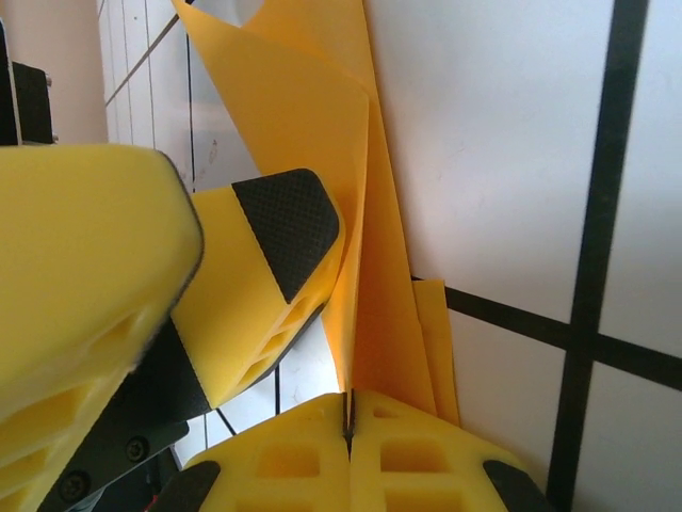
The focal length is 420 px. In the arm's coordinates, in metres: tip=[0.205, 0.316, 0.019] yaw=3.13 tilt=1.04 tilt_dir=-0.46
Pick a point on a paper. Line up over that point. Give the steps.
Paper: pixel (310, 96)
Going straight down, the gripper lands at: (349, 416)
Offset right in the image ≈ -0.019 m
Offset up in the image ≈ 0.074 m
Image right, in the arm's axes = (cos(yaw), sin(yaw)) = (cos(3.13), sin(3.13)) = (-1.000, 0.012)
Image up, in the arm's axes = (-sin(yaw), cos(yaw)) = (-0.012, -1.000)
Move = offset right × image right + offset up × image up = -0.019 × (-1.000, 0.012) + 0.074 × (-0.012, -1.000) = (0.018, -0.074) m
Goal = tip + move = (0.205, 0.316) + (0.018, -0.074) = (0.223, 0.242) m
Distance to move = √(0.018² + (-0.074)²) = 0.076 m
Lined up to begin with (within 0.02 m)? 0.076 ≥ 0.02, so no
